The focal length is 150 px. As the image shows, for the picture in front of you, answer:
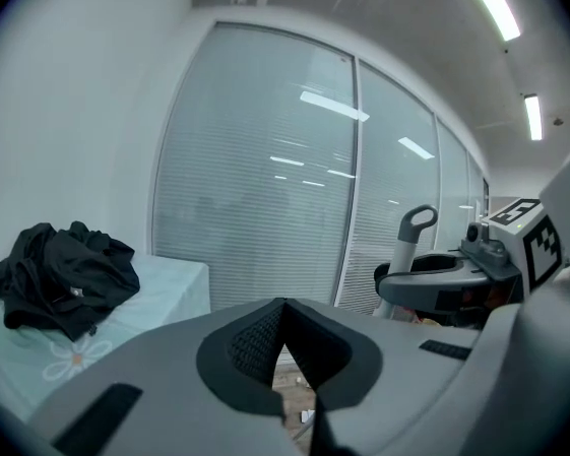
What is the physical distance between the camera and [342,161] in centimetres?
85.2

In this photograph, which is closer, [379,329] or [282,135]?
[379,329]

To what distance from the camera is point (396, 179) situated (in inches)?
37.93

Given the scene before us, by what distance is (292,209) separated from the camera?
2.635ft

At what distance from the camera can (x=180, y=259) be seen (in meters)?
0.685

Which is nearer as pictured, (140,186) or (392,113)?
(140,186)

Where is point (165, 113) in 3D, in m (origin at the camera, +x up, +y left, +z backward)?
(0.594, 0.620, -0.552)

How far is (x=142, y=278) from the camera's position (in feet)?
1.332

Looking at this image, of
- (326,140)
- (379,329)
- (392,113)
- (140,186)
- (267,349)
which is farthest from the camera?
(392,113)

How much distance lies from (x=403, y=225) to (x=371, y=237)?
936 mm

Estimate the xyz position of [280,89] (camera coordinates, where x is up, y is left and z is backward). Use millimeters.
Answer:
(809, 20, -711)

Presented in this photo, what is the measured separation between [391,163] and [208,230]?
1.272 meters

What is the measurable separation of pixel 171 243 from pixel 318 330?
33.04 inches

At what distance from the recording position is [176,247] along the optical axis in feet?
2.211

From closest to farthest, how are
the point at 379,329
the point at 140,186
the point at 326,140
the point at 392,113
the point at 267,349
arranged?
the point at 379,329 → the point at 267,349 → the point at 140,186 → the point at 326,140 → the point at 392,113

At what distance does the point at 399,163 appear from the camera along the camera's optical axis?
961mm

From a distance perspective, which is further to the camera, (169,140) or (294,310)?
(169,140)

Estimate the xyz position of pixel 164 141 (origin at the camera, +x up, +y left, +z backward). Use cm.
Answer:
(43.8, 61.4, -59.2)

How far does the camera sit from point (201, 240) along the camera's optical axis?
27.72 inches

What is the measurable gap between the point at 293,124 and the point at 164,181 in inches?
29.35

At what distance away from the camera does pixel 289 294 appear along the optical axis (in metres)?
0.852

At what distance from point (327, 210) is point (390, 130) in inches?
33.87

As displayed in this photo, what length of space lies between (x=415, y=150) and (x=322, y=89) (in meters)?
0.935
